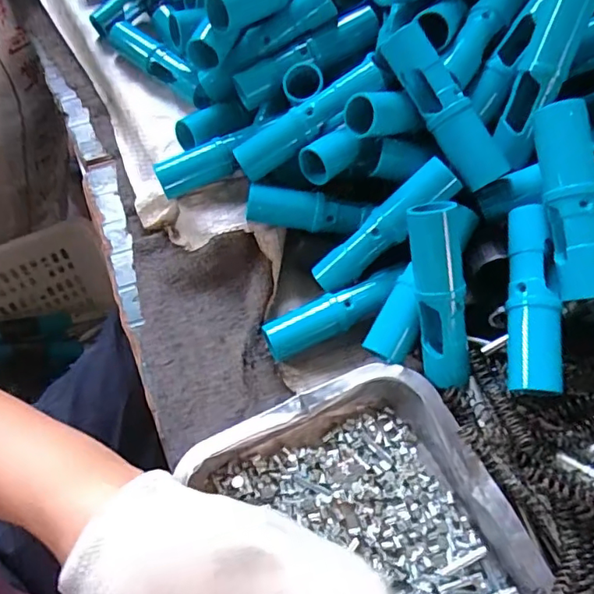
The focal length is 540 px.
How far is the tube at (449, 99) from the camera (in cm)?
37.4
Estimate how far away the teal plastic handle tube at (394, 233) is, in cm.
39.8
